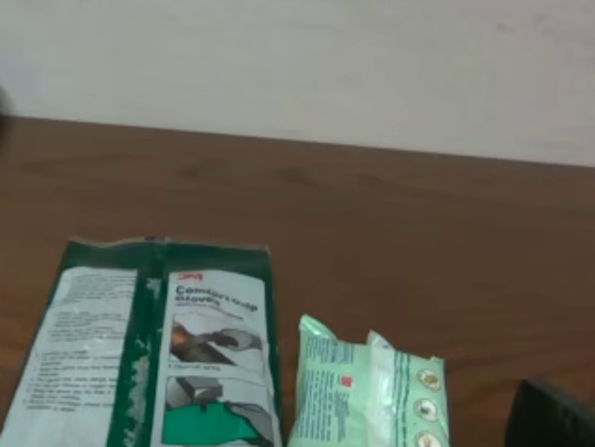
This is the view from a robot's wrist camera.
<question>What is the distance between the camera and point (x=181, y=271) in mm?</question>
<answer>About 378 mm.</answer>
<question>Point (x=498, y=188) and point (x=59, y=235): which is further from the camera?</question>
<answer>Point (x=498, y=188).</answer>
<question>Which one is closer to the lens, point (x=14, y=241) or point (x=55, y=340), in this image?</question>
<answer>Point (x=55, y=340).</answer>
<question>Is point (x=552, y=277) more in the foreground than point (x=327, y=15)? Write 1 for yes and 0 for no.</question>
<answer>1</answer>
